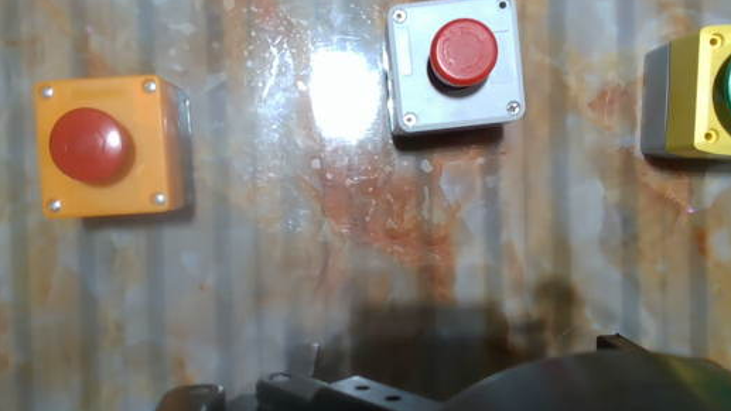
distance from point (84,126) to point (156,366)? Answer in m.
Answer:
0.177 metres.
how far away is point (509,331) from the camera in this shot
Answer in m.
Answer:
0.436 metres.
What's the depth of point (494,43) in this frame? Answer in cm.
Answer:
33.2 centimetres.
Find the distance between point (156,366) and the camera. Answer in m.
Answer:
0.430 metres.
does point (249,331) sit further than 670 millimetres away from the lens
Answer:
No.
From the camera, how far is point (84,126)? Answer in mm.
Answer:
338 millimetres.
